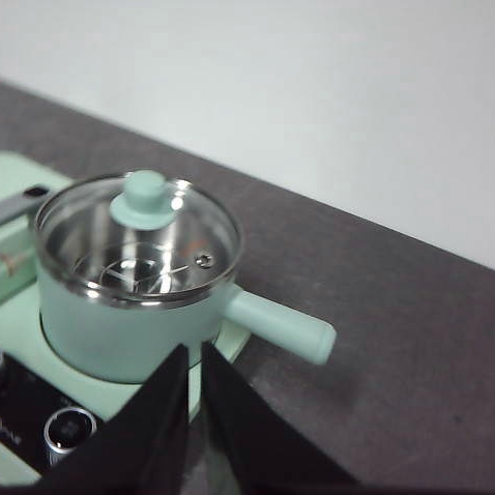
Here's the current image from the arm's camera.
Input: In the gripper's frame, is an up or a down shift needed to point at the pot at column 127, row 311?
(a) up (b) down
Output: b
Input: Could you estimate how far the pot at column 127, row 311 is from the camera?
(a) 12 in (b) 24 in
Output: a
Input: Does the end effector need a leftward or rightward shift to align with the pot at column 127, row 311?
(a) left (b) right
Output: a
